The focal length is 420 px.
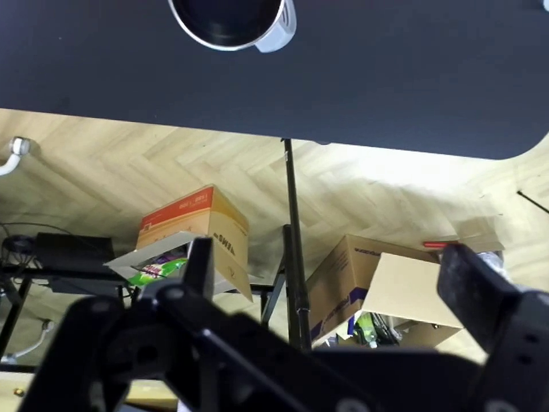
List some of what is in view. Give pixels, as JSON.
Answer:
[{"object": "round vessel", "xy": [210, 45]}]

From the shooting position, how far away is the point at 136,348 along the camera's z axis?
110mm

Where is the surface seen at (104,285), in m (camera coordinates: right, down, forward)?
(-0.859, 0.402, 2.077)

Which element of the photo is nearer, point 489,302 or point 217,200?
point 489,302

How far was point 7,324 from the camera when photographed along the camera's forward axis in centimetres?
207.0

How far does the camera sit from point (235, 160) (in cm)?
169.2

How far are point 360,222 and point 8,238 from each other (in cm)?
169.5

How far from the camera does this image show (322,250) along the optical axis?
2.189 m

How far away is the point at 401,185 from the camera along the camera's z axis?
1.851m

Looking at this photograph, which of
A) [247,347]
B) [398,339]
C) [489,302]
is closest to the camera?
[247,347]

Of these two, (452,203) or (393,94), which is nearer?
(393,94)

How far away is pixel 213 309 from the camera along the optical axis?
0.344 ft

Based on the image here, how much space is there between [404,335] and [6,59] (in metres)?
2.189

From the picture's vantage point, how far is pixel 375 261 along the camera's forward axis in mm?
2025

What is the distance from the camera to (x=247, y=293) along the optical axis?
1.690 m

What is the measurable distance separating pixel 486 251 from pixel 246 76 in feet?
6.531

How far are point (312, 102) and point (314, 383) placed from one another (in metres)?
0.606

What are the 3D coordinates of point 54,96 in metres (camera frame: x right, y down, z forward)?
(-0.332, -0.164, 0.615)
